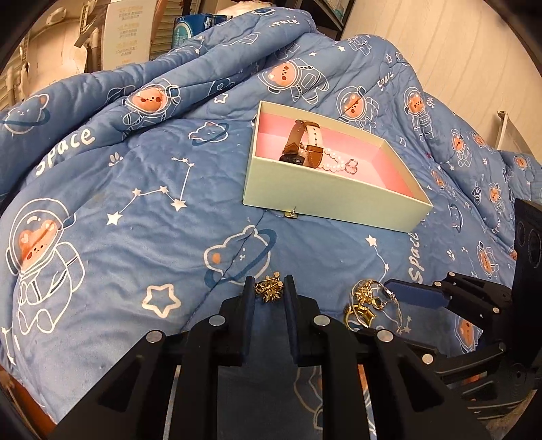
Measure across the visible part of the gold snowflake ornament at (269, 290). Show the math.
True size ≈ 1.7 cm
Edges: (265, 277), (274, 302)
Size in pixels = √((274 − 265)² + (302 − 277)²) = 27 px
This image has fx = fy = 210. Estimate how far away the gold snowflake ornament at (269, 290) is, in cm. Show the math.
Depth = focal length × true size / size in pixels = 210 × 1.7 / 27 = 13.2 cm
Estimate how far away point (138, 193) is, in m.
0.14
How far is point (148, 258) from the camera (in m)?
0.12
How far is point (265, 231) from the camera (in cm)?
16.3
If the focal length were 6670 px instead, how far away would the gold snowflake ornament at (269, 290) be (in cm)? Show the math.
Depth = focal length × true size / size in pixels = 6670 × 1.7 / 27 = 420.0 cm
